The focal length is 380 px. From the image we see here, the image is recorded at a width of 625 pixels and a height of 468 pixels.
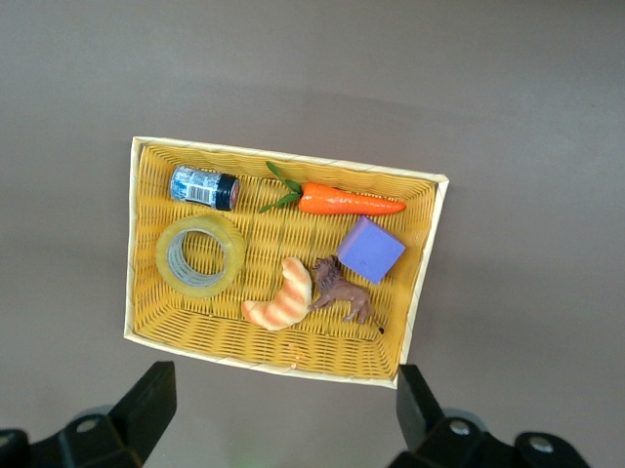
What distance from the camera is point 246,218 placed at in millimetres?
537

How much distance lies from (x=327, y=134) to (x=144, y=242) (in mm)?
288

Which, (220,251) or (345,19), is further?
(220,251)

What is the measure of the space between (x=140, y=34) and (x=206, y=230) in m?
0.275

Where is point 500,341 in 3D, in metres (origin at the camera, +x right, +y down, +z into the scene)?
(0.277, 0.159, 0.561)

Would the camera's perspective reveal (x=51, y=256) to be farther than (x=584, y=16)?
Yes

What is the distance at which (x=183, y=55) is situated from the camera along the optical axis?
0.499 meters

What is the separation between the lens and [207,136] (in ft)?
1.701

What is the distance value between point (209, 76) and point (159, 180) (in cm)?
15.5

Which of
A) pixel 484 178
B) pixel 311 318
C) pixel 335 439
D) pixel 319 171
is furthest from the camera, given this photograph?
pixel 335 439

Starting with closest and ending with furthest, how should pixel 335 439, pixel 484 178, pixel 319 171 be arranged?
pixel 319 171
pixel 484 178
pixel 335 439

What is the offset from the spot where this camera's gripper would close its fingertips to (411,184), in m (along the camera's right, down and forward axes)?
(0.131, -0.123, 0.307)

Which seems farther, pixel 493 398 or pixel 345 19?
pixel 493 398

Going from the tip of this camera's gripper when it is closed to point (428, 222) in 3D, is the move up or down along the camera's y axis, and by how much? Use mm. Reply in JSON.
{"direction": "up", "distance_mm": 76}

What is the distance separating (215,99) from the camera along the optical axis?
1.668 ft

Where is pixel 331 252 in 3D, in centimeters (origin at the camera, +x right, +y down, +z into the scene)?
(2.4, 2.4, 54.1)

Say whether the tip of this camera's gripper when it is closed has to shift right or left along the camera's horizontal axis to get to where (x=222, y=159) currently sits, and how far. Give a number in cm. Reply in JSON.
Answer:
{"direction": "left", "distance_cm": 10.6}

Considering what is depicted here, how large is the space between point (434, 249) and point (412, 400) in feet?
1.439

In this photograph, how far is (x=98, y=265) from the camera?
56.4 centimetres

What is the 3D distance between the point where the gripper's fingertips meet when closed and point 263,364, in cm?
37.8

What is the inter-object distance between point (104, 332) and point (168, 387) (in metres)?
0.530

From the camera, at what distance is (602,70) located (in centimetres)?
48.3

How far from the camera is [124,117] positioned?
0.518 m

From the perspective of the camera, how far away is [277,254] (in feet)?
1.797

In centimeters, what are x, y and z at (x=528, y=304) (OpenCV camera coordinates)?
(31.3, 10.1, 54.8)

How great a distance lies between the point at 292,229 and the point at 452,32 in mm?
332

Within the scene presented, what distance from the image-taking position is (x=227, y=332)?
55.2cm
